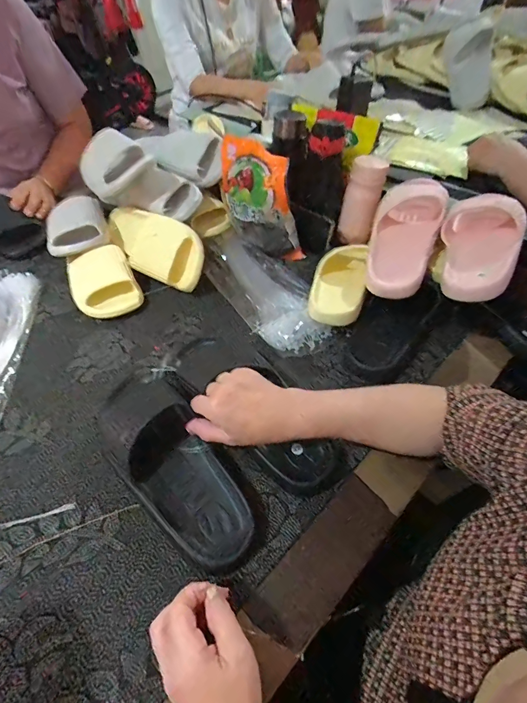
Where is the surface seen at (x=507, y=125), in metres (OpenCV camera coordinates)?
(0.652, -0.603, 0.966)

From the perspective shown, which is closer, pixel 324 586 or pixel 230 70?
pixel 324 586

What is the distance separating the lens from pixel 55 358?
550 millimetres

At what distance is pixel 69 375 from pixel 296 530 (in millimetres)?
382

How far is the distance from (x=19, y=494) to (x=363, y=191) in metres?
0.710

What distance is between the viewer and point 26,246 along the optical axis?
0.731 meters

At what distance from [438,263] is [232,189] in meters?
0.380

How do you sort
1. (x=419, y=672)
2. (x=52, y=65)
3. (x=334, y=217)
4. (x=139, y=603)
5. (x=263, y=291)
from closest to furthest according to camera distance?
(x=419, y=672) < (x=139, y=603) < (x=263, y=291) < (x=334, y=217) < (x=52, y=65)

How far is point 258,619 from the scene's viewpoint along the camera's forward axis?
1.128 ft

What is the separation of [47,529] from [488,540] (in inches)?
16.80

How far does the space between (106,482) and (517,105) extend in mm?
1237

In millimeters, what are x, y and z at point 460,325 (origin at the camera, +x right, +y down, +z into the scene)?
(320, -43, 587)

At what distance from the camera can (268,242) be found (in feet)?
2.310

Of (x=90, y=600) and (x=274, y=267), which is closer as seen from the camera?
(x=90, y=600)

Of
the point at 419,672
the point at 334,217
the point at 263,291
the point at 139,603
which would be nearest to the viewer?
the point at 419,672

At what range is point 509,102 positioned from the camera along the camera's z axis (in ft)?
3.117

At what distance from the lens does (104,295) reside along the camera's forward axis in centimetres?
61.4

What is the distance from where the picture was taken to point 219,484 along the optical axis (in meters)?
0.404

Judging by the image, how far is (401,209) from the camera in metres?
0.642

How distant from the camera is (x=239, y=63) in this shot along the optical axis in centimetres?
117.6

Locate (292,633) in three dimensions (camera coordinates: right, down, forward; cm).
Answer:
(2.7, 26.4, 33.8)

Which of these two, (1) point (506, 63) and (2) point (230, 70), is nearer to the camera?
(1) point (506, 63)

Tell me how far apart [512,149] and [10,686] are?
39.45 inches
